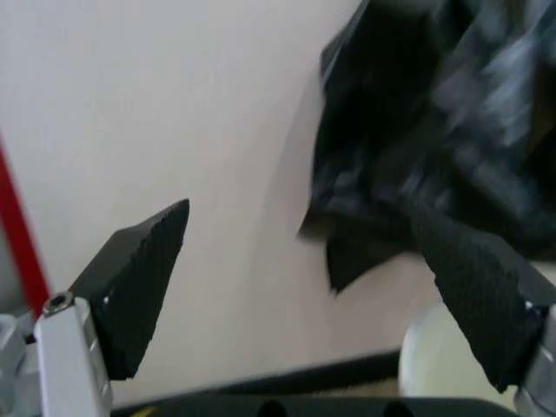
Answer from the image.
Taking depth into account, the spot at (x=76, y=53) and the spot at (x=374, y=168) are 45 centimeters apart.
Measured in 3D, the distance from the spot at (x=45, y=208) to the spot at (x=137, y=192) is 15 centimeters.
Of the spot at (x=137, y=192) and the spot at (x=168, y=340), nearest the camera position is the spot at (x=137, y=192).
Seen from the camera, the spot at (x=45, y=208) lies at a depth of 44 centimeters.
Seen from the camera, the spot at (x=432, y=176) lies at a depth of 41 centimeters.
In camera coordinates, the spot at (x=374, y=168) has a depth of 42 centimeters.
